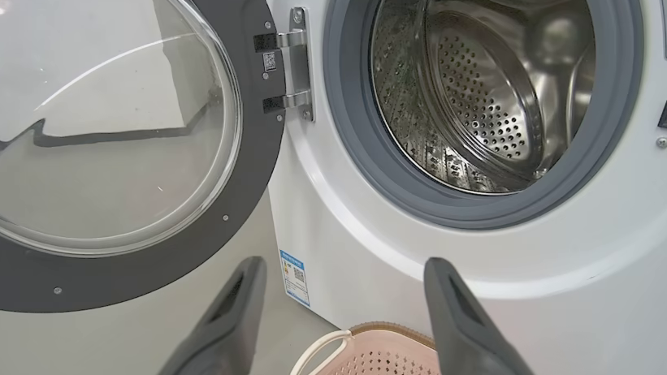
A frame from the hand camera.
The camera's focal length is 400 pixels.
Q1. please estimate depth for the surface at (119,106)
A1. Somewhere near 41.6cm.

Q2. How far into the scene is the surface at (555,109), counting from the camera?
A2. Close to 68.9cm.

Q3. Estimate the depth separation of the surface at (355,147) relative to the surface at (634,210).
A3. The surface at (355,147) sits 20.9cm further back.

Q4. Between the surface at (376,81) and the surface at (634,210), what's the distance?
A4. About 36.0cm.

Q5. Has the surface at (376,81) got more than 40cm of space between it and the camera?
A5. Yes.

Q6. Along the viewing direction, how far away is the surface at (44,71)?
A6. Estimated at 36.4cm.

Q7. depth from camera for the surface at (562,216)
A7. 38.6cm or so.

